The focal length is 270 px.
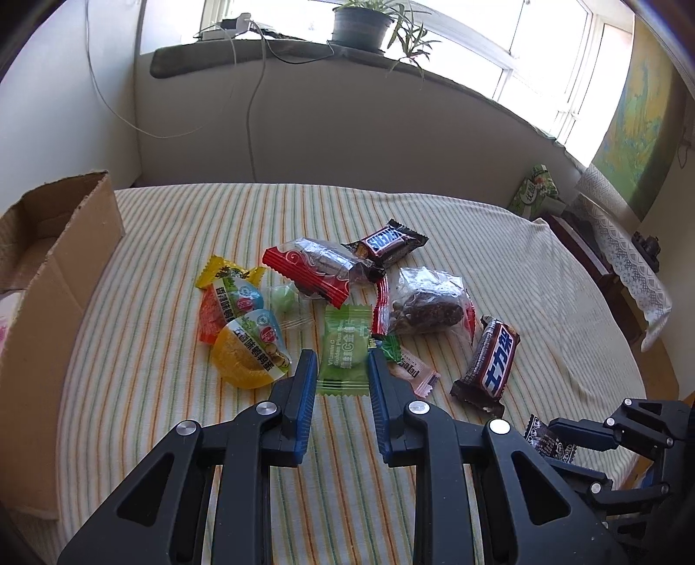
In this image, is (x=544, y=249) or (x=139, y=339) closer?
(x=139, y=339)

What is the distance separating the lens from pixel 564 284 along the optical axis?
10.89 inches

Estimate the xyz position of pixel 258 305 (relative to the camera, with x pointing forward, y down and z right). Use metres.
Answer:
(0.151, 0.010, -0.049)

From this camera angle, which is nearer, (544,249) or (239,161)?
(544,249)

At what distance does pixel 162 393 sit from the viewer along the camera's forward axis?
0.113 metres

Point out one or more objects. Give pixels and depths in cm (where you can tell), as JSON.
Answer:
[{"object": "open cardboard box", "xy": [56, 269]}, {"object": "red-ended bag", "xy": [317, 269], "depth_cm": 14.1}, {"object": "pink packet", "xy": [412, 369], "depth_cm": 15.3}, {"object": "striped tablecloth", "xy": [174, 243], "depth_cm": 18.6}, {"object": "green candy packet", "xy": [345, 334], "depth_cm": 12.8}]

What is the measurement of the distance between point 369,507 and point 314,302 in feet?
0.425

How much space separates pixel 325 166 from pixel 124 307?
0.561 metres

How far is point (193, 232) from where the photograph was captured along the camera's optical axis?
198 millimetres

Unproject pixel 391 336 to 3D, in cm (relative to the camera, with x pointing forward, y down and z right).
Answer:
(16.5, 3.0, 3.1)

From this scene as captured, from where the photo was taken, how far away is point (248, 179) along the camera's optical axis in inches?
22.72

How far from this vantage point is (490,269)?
0.248 metres

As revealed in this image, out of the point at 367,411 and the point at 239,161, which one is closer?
the point at 367,411

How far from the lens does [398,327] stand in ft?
0.534

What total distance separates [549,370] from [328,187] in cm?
29.2

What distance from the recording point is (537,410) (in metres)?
0.145

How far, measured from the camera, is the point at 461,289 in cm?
17.5

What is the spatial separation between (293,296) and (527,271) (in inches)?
10.92
